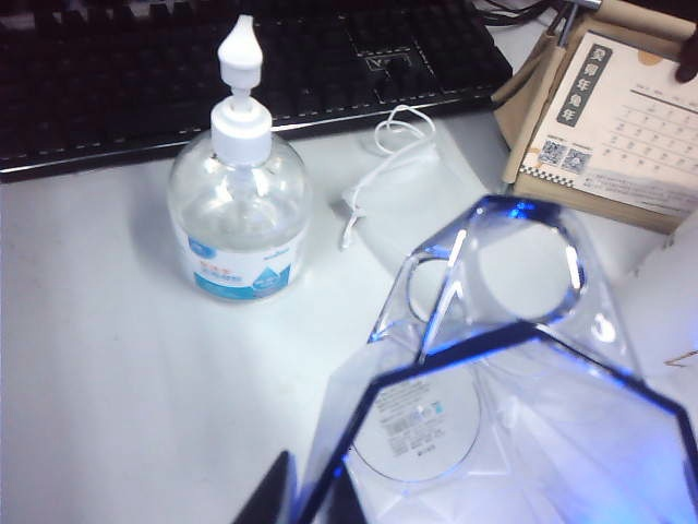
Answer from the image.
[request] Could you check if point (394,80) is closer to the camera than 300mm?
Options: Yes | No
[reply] No
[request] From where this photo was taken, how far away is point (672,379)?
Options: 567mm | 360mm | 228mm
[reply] 360mm
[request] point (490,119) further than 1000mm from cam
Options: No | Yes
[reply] No
